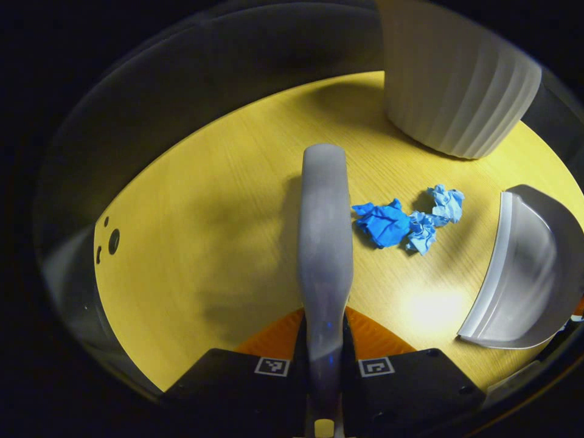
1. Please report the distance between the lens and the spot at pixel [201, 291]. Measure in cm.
~18.1 centimeters.
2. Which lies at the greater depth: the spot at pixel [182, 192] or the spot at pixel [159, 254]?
The spot at pixel [182, 192].
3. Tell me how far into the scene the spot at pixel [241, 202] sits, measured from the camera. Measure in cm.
~21.6 centimeters.
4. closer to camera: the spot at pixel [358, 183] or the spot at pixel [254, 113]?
The spot at pixel [358, 183].
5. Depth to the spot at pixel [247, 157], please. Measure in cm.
~24.6 centimeters.
